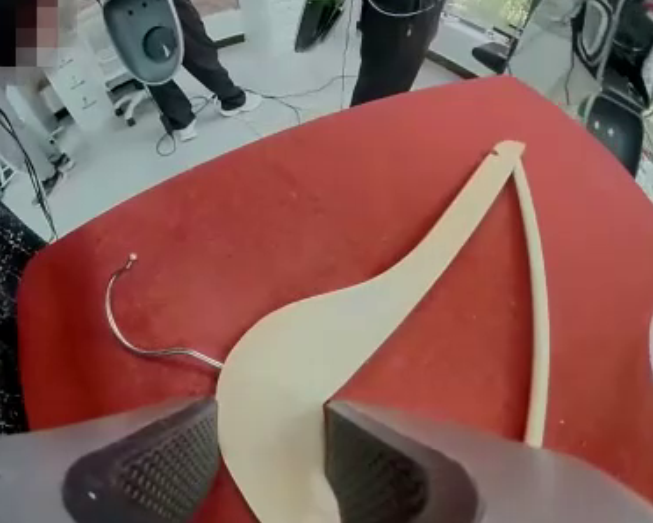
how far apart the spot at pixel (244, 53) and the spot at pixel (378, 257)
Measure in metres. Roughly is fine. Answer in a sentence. The segment joining the spot at pixel (244, 53) and the spot at pixel (378, 257) has a length of 2.96 m.
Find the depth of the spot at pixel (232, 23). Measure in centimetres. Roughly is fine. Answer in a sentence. The camera is separated from the spot at pixel (232, 23) by 213 cm.
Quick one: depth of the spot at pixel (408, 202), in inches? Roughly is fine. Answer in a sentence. From where the picture was taken, the spot at pixel (408, 202) is about 7 in away.
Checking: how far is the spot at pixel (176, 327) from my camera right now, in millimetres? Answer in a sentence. The z-distance from the camera to the spot at pixel (176, 327) is 124 mm.
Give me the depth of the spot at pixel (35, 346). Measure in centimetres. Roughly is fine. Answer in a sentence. The spot at pixel (35, 346) lies at roughly 11 cm from the camera.
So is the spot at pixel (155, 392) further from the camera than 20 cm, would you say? Nope.
